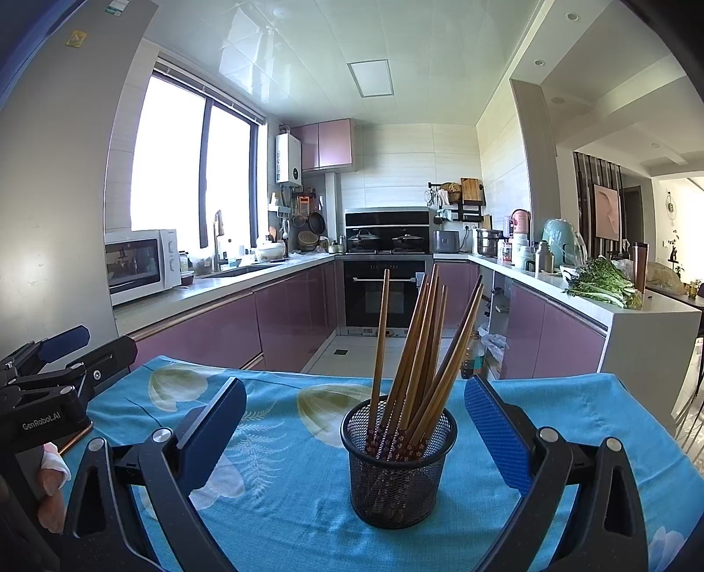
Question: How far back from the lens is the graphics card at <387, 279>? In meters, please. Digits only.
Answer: not in frame

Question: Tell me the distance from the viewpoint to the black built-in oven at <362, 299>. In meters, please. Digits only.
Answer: 2.49

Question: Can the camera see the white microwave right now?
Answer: yep

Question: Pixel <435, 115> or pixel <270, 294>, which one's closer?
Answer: pixel <270, 294>

